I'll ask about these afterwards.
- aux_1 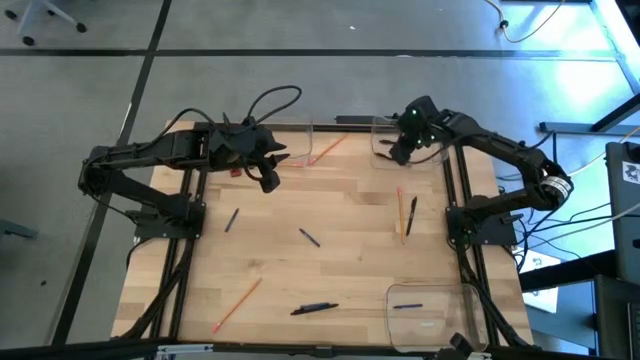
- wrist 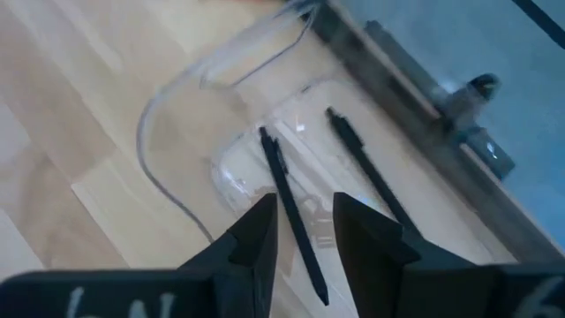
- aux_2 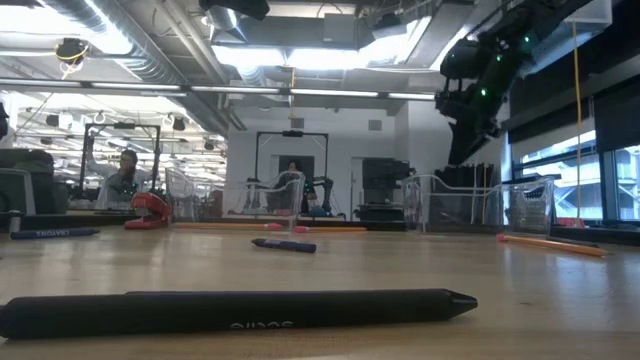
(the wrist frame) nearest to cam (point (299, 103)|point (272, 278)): point (272, 278)
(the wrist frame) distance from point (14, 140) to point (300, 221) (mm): 245
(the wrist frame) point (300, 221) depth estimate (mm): 229
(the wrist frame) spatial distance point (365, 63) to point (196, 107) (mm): 151
